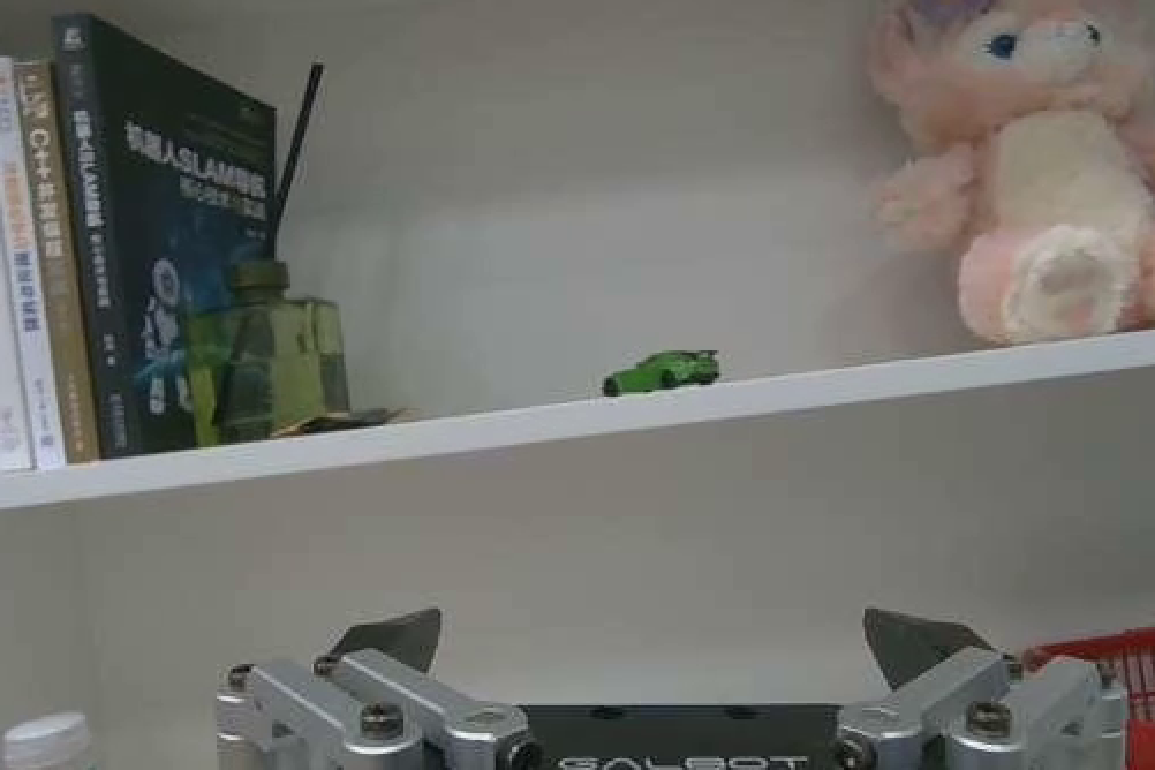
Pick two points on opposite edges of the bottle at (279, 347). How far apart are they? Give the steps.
Actual size ≈ 9.5 cm
Edge pixels: (190, 357), (339, 341)
Size in the image = √((339 - 190)² + (357 - 341)²) = 150 px
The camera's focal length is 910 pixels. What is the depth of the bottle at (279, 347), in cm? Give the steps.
Depth = focal length × actual size / size in the image = 910 × 9.5 / 150 = 57.6 cm
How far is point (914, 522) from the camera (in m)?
0.71
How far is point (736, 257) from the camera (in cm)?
70.1
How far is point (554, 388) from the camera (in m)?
0.71
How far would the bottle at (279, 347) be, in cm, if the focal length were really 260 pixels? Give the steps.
Depth = focal length × actual size / size in the image = 260 × 9.5 / 150 = 16.5 cm
